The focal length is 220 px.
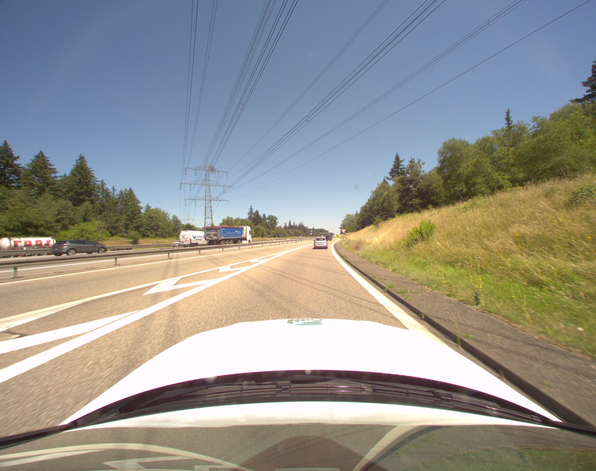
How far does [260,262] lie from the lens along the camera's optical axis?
1327cm

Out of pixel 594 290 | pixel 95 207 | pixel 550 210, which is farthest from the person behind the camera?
pixel 95 207

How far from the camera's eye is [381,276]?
306 inches

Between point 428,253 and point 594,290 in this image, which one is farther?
point 428,253

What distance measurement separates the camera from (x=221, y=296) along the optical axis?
5.66 metres

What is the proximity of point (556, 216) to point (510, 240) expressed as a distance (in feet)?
5.87

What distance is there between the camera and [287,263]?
12.9m

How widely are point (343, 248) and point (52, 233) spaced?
70383 mm

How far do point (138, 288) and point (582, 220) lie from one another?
1263cm

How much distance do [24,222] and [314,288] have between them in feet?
246

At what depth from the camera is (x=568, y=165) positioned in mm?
21381

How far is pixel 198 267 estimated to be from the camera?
1148 cm

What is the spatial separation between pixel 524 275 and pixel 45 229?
82.1m

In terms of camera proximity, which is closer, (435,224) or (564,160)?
(435,224)

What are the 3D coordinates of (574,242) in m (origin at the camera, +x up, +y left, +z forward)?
(-0.20, -6.78, 5.54)

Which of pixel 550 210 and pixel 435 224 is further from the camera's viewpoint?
pixel 435 224

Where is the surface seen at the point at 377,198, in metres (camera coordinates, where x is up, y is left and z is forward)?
(10.31, -22.17, 65.55)

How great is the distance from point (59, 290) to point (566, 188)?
56.2ft

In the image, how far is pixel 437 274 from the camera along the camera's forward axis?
23.2ft

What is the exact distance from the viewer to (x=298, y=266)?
454 inches

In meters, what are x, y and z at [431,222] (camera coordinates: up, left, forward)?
(0.68, -7.78, 13.45)

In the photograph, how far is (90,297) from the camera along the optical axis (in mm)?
5745

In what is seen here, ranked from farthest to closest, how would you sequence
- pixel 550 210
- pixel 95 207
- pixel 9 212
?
pixel 95 207 > pixel 9 212 > pixel 550 210
